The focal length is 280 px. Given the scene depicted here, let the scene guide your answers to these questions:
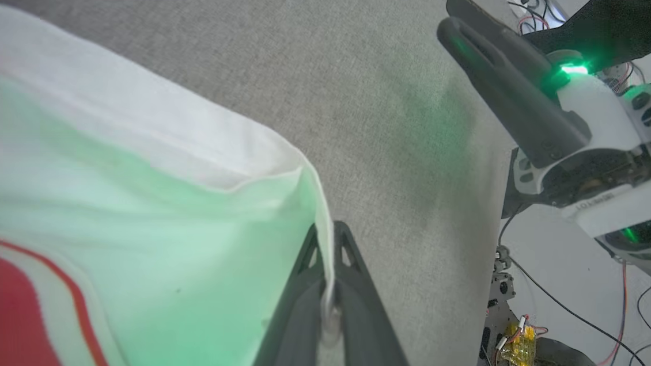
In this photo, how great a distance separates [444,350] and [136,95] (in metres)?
0.26

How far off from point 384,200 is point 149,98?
0.14 m

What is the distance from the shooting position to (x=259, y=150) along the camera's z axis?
15.0 cm

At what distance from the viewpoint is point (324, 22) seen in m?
0.19

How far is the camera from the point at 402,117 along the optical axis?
8.39 inches

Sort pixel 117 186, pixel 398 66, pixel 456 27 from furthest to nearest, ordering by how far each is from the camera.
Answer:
1. pixel 398 66
2. pixel 456 27
3. pixel 117 186

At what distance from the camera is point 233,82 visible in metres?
0.15

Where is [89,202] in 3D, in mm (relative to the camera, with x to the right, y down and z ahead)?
(-92, 8, 111)

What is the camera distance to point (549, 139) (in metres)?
0.14

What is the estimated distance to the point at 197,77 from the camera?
0.478ft

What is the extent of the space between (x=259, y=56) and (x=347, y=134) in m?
0.07

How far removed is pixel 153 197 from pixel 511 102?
180 millimetres

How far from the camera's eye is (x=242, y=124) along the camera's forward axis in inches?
5.92

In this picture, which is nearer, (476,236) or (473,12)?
(473,12)

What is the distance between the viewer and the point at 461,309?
22.5cm

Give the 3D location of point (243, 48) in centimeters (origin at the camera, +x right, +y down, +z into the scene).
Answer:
(-4.7, -7.6, 16.1)

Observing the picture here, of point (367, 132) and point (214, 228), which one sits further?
point (367, 132)
